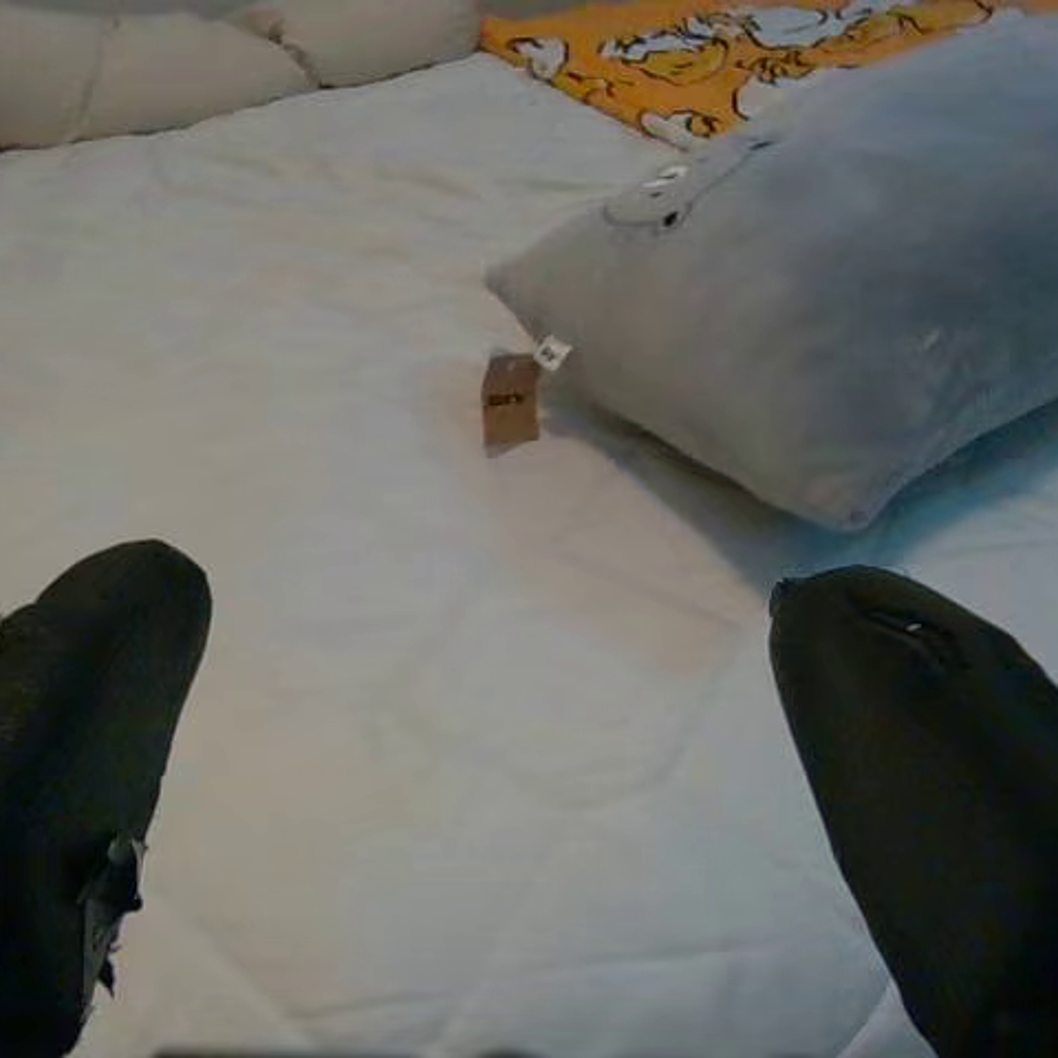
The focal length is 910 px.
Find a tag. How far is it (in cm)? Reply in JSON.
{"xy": [510, 380], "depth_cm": 46.7}
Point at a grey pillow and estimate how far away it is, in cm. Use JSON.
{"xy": [858, 285], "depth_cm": 33.6}
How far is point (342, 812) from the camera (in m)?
0.325
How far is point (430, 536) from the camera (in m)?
0.435
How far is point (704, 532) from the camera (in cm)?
41.6
